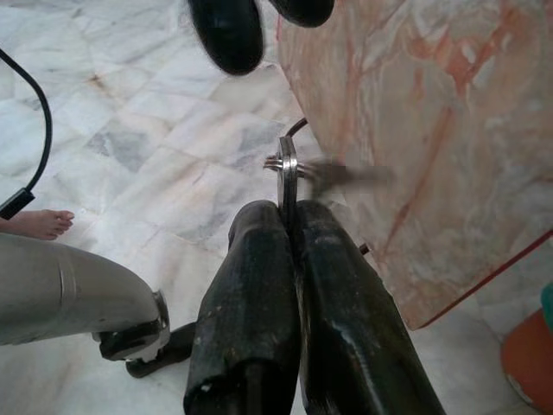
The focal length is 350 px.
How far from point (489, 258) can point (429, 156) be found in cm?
14.9

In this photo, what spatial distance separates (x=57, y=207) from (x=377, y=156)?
3.279ft

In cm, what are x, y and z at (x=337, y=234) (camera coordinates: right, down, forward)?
(1.3, 0.6, 7.3)

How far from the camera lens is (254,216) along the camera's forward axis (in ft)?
0.280

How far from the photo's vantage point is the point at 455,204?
0.436 meters

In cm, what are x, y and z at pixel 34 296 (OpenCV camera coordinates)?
(-20.7, 7.5, 29.6)

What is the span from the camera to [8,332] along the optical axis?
28.5 centimetres

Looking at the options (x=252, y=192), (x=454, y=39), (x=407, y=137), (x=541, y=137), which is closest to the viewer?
(x=541, y=137)

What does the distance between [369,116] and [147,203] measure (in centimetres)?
74.2

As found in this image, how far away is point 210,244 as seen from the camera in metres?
0.968

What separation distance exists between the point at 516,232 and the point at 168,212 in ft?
2.922

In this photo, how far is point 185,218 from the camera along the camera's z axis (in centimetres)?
102.5

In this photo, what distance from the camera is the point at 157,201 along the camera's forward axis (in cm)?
106.9

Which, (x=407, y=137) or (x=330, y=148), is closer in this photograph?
(x=407, y=137)

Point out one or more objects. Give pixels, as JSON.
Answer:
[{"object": "silver key ring", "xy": [287, 174]}]

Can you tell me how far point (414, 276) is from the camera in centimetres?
55.5

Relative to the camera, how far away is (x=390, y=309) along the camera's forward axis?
0.198 ft

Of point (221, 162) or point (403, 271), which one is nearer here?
point (403, 271)
